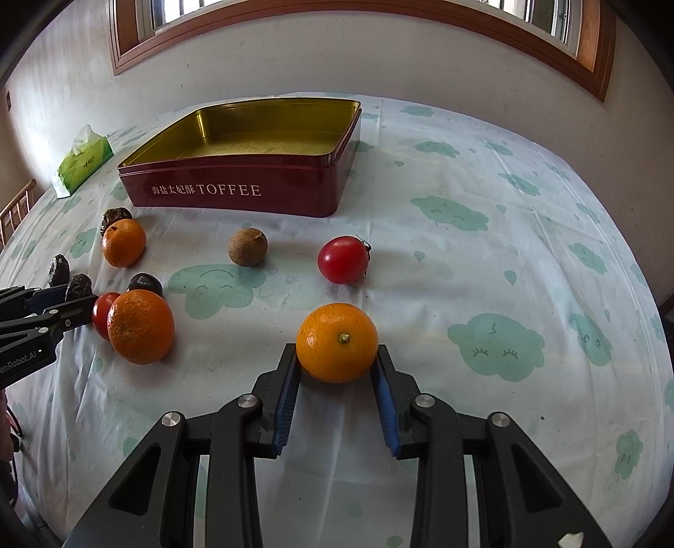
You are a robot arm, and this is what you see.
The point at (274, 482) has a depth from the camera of 9.1 cm.
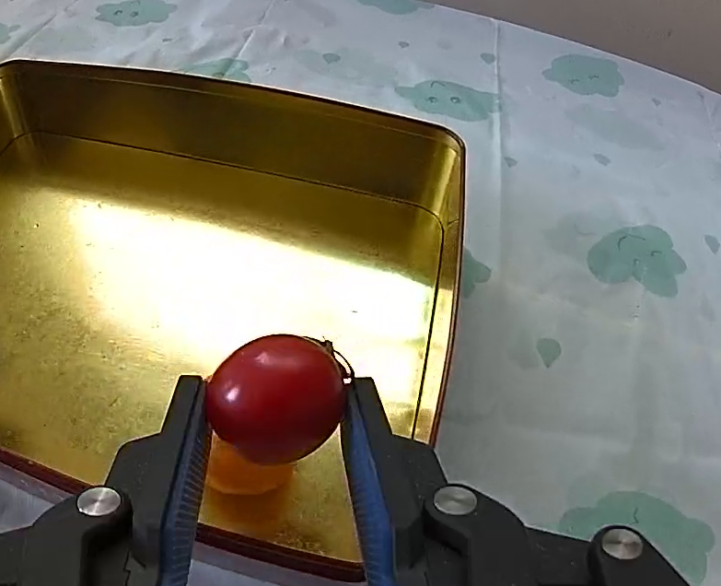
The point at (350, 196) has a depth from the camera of 26.5 cm.
